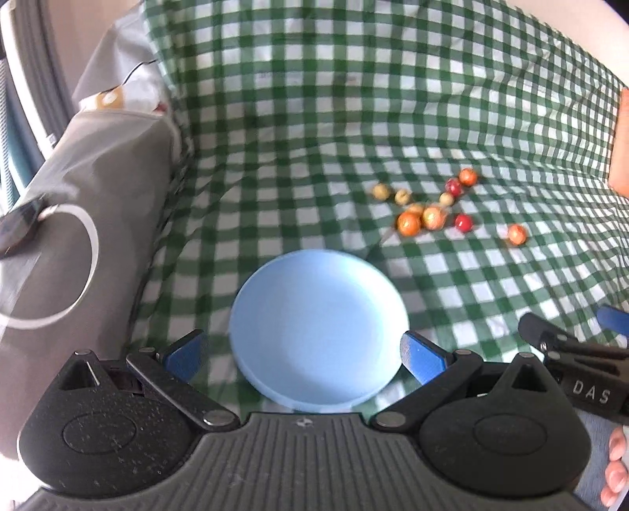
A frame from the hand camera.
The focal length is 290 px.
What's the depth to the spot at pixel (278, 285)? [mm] About 345 mm
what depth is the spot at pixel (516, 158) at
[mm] About 566 mm
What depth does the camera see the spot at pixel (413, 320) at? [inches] About 13.0 in
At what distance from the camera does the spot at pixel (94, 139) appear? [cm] About 29.8 cm
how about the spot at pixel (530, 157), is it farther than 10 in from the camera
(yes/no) Yes
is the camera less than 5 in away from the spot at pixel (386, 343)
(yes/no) No
